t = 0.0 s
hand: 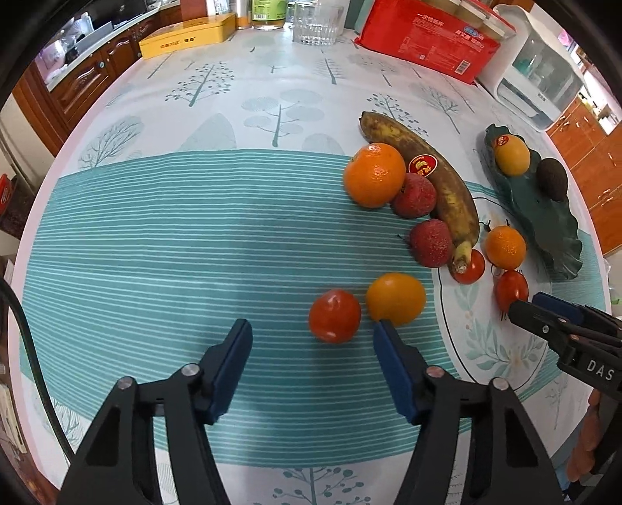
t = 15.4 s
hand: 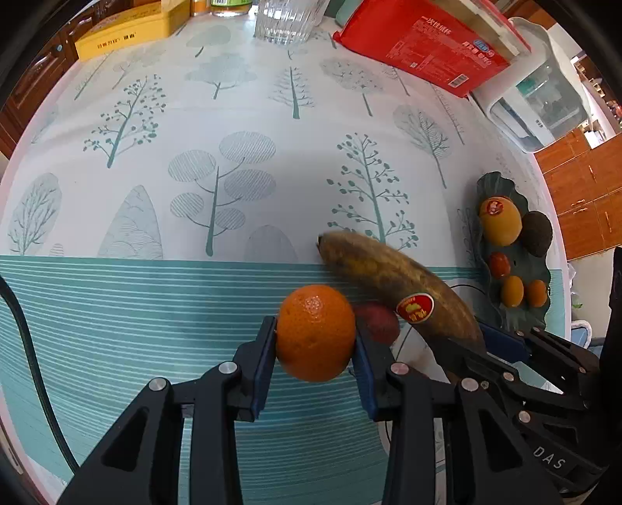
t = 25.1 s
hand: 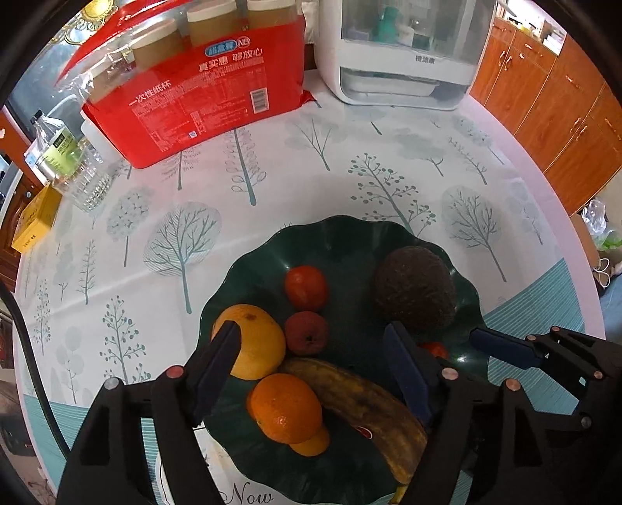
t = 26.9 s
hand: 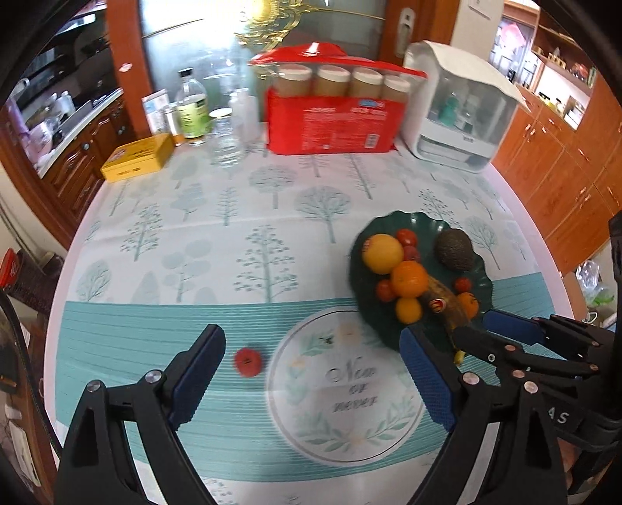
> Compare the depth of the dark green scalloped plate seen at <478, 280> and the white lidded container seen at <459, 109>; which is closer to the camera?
The dark green scalloped plate
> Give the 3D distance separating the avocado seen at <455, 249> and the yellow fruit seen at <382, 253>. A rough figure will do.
12 cm
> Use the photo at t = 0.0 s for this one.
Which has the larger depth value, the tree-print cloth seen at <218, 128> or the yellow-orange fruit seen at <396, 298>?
The tree-print cloth
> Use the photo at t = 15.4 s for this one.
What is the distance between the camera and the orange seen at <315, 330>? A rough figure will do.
9 cm
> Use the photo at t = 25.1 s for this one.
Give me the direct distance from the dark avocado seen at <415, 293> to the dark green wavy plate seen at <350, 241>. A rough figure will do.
8 cm
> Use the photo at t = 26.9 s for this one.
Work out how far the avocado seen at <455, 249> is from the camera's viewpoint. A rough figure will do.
30 cm
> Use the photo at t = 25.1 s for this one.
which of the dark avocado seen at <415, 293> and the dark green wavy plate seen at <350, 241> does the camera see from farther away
The dark green wavy plate
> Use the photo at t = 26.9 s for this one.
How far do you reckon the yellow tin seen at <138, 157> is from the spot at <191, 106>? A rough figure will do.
17 cm
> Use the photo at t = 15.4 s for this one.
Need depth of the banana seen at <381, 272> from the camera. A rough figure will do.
14 cm
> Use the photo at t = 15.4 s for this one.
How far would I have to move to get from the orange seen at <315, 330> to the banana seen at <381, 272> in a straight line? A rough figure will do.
6 cm
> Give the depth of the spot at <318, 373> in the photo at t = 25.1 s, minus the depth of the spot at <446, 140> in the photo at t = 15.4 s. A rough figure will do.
-10 cm
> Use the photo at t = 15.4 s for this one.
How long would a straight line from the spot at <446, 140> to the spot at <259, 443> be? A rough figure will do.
38 cm
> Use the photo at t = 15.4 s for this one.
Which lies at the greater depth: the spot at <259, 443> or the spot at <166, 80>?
The spot at <166, 80>
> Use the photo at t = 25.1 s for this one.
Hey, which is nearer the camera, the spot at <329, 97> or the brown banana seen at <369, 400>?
The brown banana seen at <369, 400>
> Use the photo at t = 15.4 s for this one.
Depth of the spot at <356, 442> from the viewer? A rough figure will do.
14 cm
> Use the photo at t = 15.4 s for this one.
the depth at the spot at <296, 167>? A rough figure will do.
18 cm
